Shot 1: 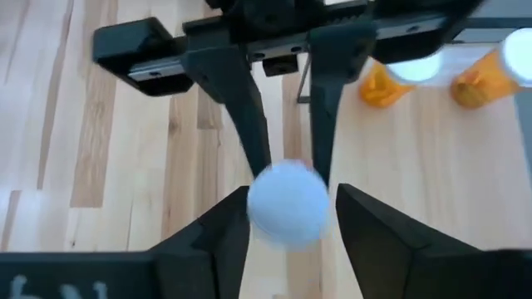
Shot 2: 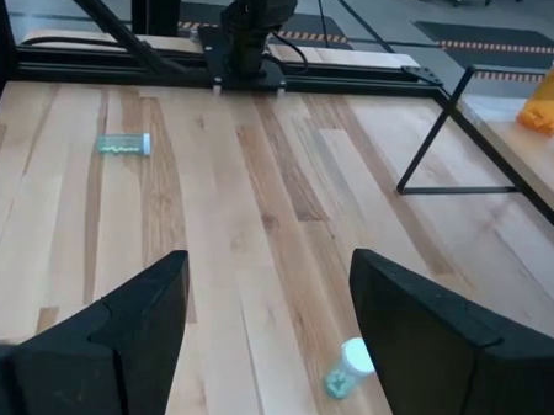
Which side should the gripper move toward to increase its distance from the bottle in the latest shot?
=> right
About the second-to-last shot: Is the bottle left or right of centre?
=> right
